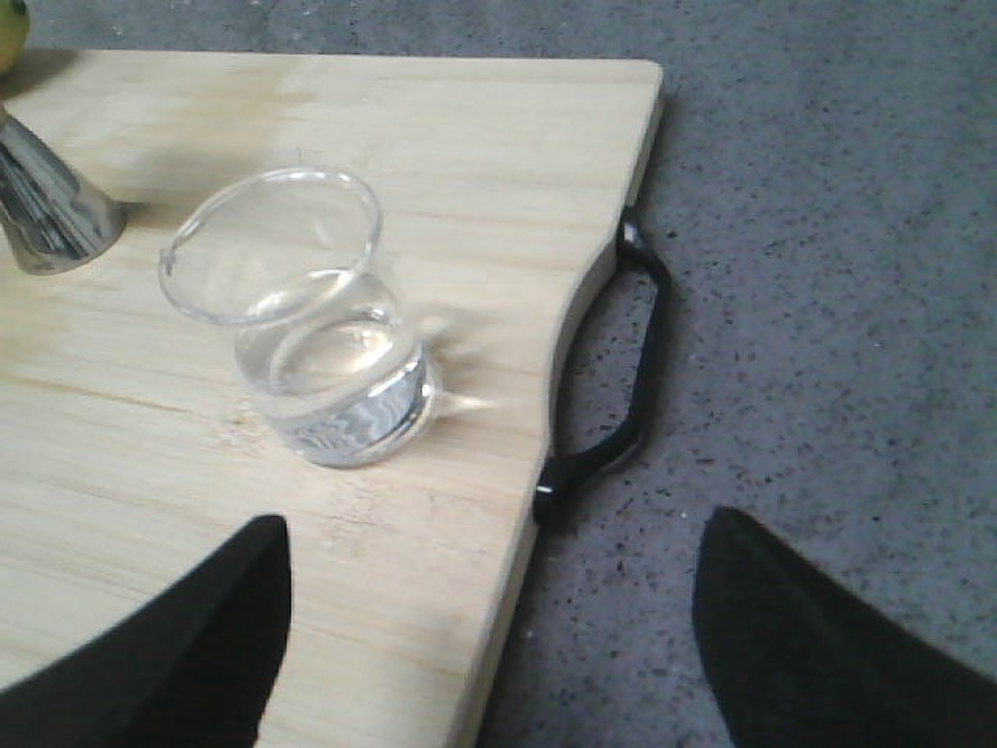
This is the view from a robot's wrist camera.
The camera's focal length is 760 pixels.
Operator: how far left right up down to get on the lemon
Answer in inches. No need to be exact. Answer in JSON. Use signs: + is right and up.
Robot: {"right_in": -9, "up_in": 4}
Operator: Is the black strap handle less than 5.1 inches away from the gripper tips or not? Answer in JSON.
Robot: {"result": true}
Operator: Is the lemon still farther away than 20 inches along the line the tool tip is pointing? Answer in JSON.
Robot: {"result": false}
